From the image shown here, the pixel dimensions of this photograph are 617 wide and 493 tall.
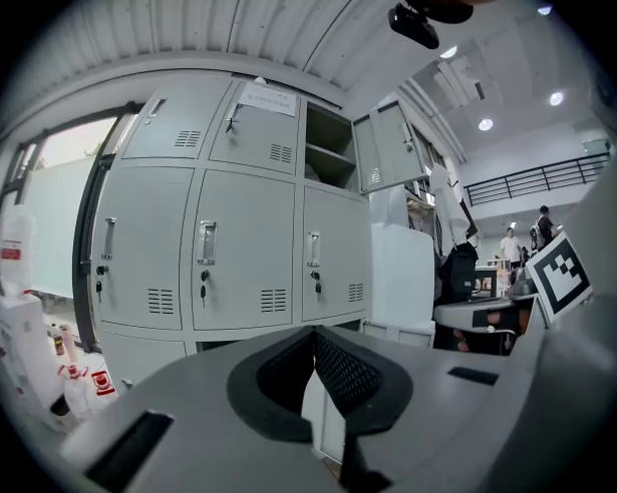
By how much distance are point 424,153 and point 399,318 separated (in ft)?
15.23

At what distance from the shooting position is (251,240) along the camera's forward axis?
1.262 feet

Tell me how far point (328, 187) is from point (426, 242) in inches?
24.65

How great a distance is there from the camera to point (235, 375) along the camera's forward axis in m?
0.05

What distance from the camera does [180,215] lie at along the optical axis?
31.2 centimetres

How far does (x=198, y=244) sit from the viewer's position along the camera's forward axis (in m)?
0.33

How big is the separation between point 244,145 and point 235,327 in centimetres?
51.9

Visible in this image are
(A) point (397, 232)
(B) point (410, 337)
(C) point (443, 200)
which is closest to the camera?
(B) point (410, 337)

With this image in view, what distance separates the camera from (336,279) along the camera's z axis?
1.587ft

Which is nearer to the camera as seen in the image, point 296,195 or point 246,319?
point 246,319

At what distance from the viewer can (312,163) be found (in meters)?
0.66

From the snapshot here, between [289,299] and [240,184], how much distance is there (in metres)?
0.35

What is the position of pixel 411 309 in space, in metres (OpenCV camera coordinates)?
(0.479, 0.289, 0.587)

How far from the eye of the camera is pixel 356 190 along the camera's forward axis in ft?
2.17

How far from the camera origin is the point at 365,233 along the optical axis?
56.1 centimetres

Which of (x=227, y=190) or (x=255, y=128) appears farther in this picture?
(x=255, y=128)

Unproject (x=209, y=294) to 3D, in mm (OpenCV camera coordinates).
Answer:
(-245, 115, 325)

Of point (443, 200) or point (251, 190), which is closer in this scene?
point (251, 190)

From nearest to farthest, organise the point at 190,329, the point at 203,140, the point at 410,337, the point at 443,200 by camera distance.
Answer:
the point at 190,329 → the point at 203,140 → the point at 410,337 → the point at 443,200

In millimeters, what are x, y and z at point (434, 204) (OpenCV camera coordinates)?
(1041, -354, 1015)

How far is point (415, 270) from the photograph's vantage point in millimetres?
617

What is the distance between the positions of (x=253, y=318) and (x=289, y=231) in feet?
0.84

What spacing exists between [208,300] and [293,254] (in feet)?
0.84
